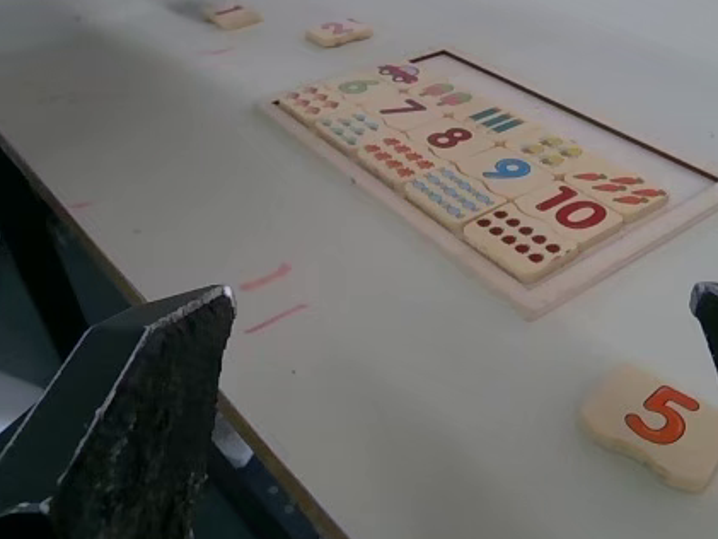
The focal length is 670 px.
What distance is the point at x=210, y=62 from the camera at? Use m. Roughly 0.399 metres.
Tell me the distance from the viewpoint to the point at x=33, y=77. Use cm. Roughly 39.1 centimetres.
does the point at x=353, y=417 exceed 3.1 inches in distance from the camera Yes.
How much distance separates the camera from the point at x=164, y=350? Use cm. Roughly 7.8 centimetres.
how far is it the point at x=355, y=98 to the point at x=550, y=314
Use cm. Roughly 17.1 centimetres.
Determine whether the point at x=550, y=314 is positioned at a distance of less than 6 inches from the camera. No.
